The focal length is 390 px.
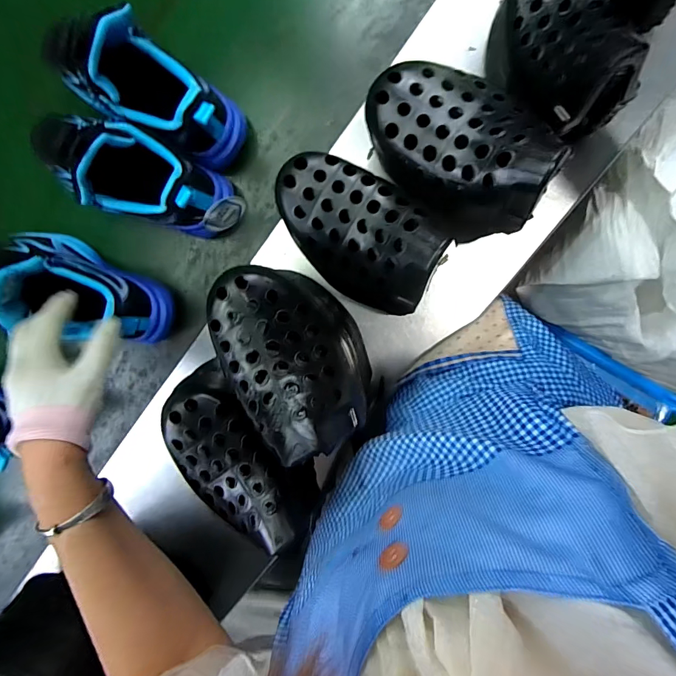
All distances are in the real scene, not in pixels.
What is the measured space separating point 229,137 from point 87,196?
0.151m

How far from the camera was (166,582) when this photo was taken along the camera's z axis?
1.114ft

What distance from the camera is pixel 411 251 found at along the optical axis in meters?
0.290

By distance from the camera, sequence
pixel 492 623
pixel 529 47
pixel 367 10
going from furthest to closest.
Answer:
pixel 367 10
pixel 529 47
pixel 492 623

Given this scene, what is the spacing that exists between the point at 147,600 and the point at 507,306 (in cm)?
44.2

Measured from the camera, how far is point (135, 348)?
0.497 m

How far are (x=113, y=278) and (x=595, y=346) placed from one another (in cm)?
62.9

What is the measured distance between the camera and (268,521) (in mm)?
291

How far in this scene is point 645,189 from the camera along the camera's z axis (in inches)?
18.85

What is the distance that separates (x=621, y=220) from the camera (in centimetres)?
48.2

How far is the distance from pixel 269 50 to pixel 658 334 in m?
0.601

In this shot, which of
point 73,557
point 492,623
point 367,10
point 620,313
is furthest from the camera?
point 620,313

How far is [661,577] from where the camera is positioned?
0.147 metres

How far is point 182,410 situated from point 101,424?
29.4 centimetres

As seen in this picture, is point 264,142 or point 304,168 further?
point 264,142

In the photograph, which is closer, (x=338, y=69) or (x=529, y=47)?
(x=529, y=47)

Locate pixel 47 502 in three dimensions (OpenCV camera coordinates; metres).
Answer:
(-0.221, 0.125, 0.300)

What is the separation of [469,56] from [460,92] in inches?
6.15

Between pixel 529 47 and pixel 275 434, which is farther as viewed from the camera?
pixel 529 47

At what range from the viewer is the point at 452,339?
422 millimetres

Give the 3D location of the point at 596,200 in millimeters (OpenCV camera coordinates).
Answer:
(332, -177, 507)

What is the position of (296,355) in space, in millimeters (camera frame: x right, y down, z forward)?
(-29, 12, 279)

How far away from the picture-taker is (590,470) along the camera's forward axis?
200mm
